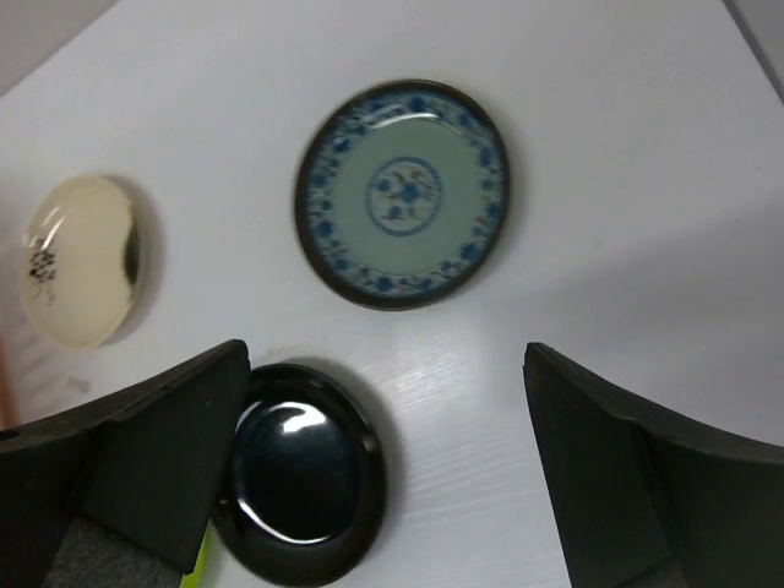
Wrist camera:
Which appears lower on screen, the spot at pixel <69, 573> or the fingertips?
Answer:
The spot at pixel <69, 573>
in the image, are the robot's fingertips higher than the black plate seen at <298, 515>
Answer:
Yep
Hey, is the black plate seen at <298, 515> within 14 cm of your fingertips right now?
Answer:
Nope
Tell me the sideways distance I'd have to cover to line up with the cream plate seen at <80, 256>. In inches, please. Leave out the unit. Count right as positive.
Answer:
-11.3
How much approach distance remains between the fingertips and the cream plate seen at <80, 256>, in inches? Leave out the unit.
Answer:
8.5
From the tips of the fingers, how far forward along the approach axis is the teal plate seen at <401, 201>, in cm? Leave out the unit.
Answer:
17.4
